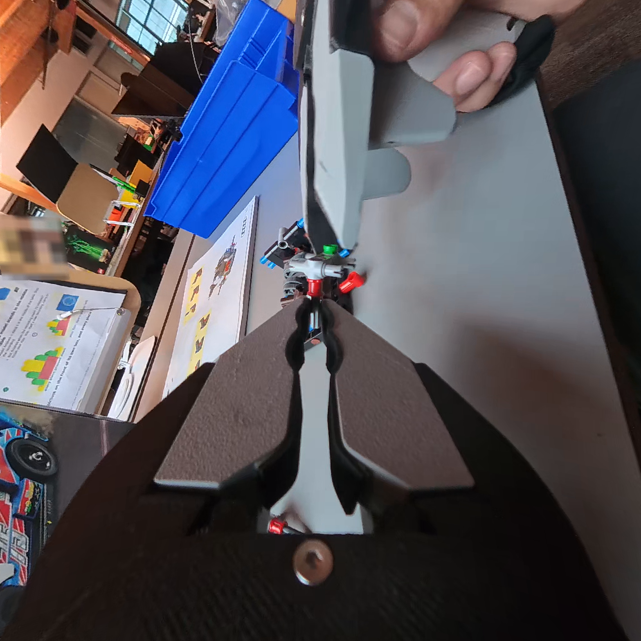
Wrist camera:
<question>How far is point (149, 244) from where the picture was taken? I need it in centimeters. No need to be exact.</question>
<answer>roughly 216 centimeters</answer>
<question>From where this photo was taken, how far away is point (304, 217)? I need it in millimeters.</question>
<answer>roughly 164 millimeters</answer>
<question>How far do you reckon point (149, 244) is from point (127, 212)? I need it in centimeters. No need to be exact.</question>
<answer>roughly 22 centimeters</answer>
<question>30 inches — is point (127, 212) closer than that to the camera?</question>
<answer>no</answer>
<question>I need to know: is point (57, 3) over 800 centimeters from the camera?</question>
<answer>no</answer>
